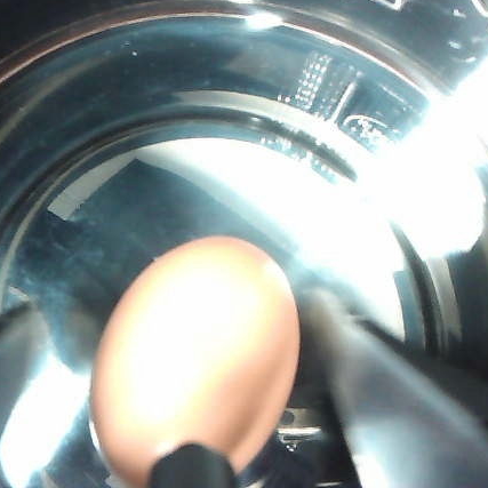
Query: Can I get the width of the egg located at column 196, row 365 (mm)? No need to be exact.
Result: 45 mm
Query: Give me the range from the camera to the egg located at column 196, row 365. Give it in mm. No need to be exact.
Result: 101 mm
